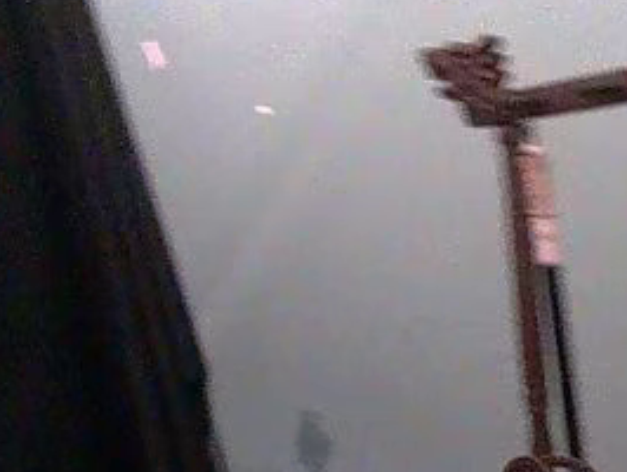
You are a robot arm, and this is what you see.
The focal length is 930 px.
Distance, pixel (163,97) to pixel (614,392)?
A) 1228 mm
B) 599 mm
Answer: B
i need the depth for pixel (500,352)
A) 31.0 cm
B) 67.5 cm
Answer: B
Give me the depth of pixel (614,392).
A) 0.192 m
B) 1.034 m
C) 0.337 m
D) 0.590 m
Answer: D
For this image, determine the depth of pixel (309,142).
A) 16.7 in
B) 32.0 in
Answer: B
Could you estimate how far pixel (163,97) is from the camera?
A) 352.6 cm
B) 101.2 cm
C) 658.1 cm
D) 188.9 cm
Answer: B
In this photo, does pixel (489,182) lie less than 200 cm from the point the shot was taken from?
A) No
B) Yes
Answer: B
